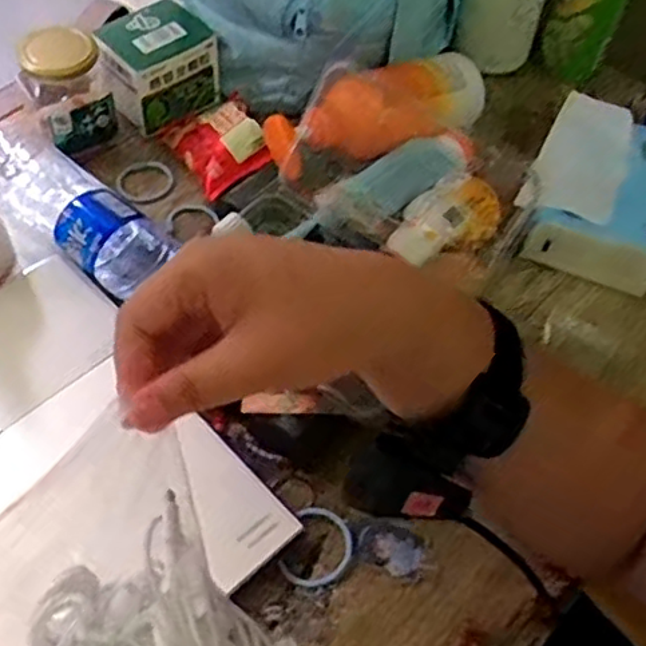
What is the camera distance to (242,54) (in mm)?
659

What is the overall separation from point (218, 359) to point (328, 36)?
412mm

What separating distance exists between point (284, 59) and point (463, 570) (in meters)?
0.44

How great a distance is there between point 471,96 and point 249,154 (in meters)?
0.20

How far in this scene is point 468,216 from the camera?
1.884 ft

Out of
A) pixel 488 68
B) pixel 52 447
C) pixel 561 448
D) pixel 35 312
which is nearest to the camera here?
pixel 561 448

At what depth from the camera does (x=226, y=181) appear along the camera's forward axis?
615 millimetres

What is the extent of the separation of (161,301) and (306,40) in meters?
0.40

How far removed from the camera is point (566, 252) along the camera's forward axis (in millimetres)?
600

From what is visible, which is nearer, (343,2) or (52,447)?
(52,447)

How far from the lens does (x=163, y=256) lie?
0.58m

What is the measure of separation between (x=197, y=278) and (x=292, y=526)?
226mm

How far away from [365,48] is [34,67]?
0.28 metres

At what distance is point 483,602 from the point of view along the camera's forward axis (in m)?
0.47

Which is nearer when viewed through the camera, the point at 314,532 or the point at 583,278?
the point at 314,532

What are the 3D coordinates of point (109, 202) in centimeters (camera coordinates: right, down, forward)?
(-16.0, -9.0, 55.2)

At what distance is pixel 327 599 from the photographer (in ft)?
1.53

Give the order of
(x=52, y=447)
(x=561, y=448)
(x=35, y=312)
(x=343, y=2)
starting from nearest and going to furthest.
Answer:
(x=561, y=448), (x=52, y=447), (x=35, y=312), (x=343, y=2)

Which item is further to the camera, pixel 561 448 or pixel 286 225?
pixel 286 225

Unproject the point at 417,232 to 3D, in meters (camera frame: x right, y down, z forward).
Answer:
(0.070, -0.068, 0.562)

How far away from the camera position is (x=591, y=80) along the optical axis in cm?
74.4

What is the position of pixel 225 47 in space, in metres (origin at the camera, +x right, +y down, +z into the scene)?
(-0.088, -0.248, 0.661)

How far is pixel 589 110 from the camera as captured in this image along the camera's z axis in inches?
24.79
